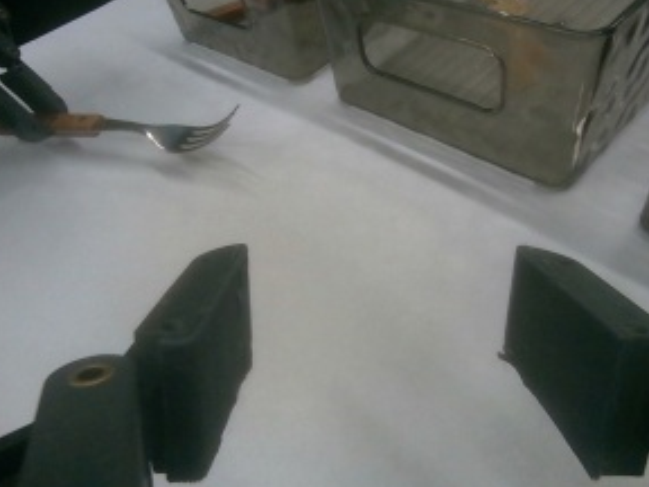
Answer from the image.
Check which of pixel x=573, y=337 and the fork seen at x=167, y=131 is farther from the camera.
The fork seen at x=167, y=131.
which one is more distant pixel x=201, y=201 or pixel x=569, y=59
Pixel x=201, y=201.
Please report the distance between the lens and pixel x=249, y=447. Measure in inches.
Roughly 7 inches.
dist pixel x=201, y=201 to the fork seen at x=167, y=131? Measure in inches.
Roughly 2 inches.
depth from camera for pixel x=476, y=161
Measure in inches.
Roughly 10 inches.
